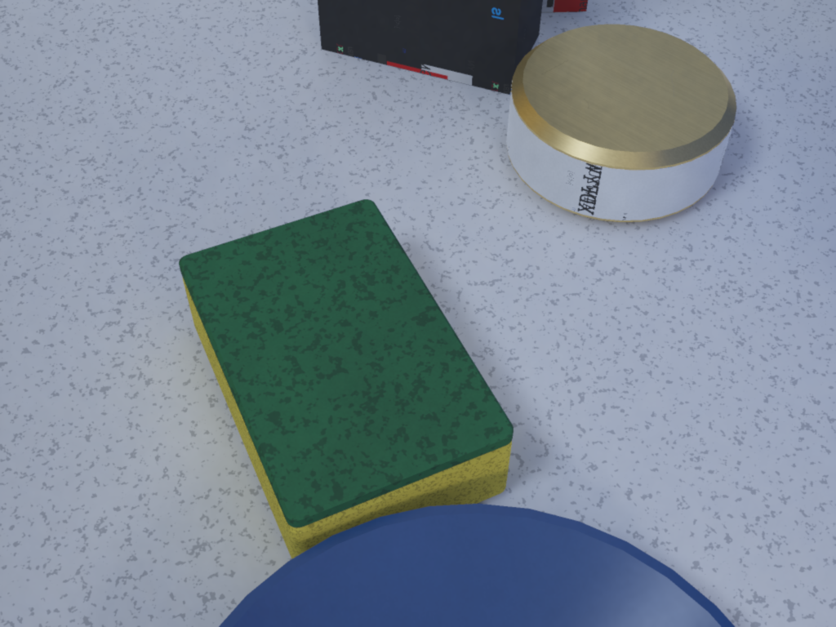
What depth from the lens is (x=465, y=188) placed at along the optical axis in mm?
405

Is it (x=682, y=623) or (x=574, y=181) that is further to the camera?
(x=574, y=181)

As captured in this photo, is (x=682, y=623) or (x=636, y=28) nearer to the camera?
(x=682, y=623)

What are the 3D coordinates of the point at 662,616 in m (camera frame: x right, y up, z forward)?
(0.065, -0.080, 0.274)

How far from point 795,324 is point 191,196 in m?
0.229

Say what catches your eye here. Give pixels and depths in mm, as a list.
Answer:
- can (619, 122): 377 mm

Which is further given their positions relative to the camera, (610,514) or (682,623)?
(610,514)

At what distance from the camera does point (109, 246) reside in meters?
0.385

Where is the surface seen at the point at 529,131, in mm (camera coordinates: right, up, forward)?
(41, 67, 383)

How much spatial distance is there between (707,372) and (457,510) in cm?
11.1

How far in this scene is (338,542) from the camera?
0.282 m

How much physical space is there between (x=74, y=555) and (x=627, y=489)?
0.167 m

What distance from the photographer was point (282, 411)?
0.297 meters

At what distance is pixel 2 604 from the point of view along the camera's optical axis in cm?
29.5

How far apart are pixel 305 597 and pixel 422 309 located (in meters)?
0.094

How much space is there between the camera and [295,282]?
1.076 feet

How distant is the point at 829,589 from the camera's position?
0.299 meters

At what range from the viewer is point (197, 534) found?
1.015 feet
